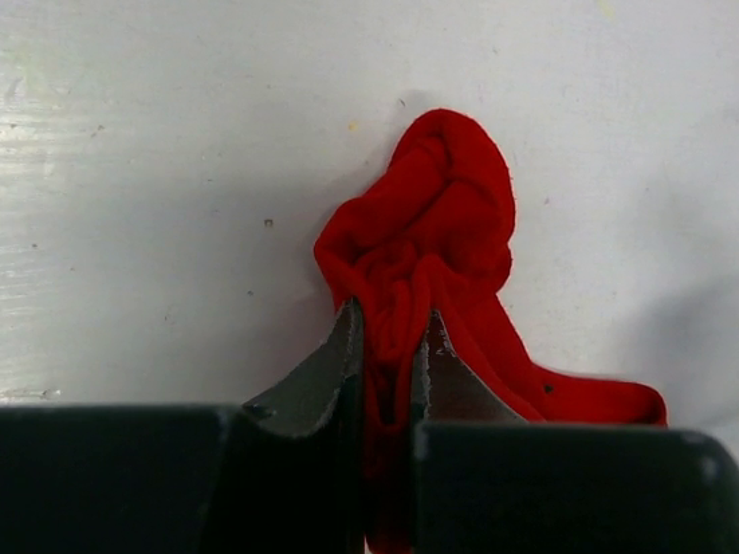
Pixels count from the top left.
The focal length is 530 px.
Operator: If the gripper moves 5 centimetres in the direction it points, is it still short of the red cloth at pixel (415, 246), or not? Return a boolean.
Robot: false
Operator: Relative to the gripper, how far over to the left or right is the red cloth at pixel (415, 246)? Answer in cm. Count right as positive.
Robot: 0.4
